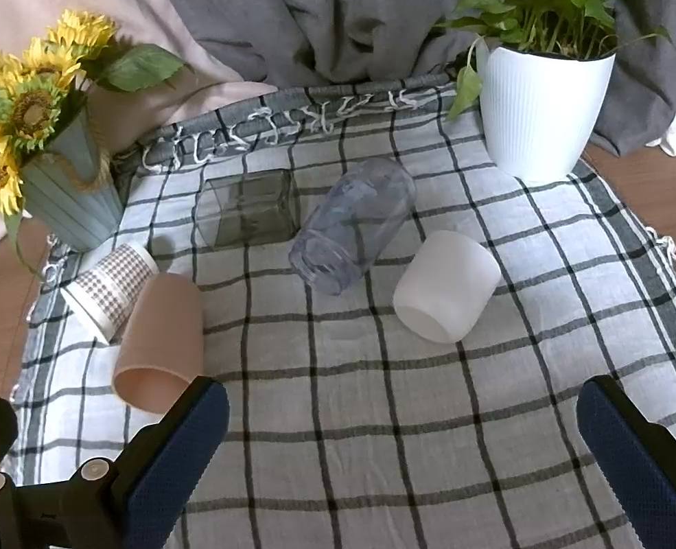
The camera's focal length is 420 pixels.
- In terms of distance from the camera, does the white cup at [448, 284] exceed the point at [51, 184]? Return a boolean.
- False
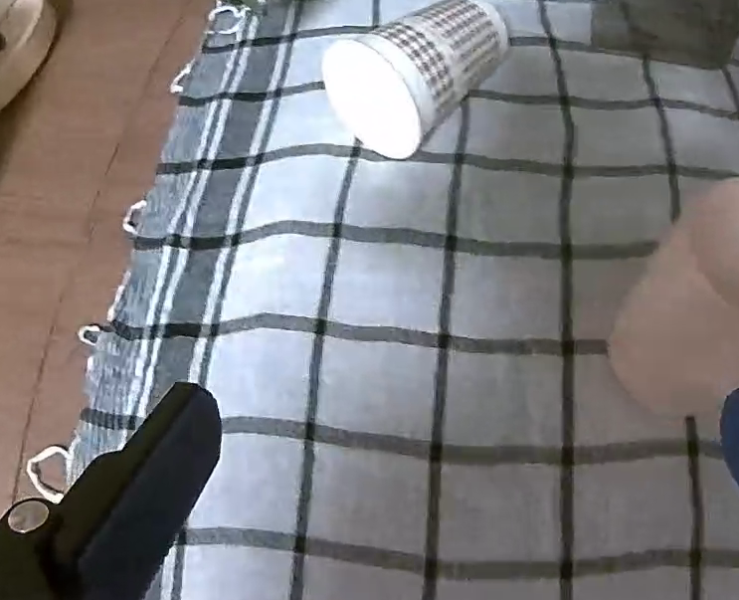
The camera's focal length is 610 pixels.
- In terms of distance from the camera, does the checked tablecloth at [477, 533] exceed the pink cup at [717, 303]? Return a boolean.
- True
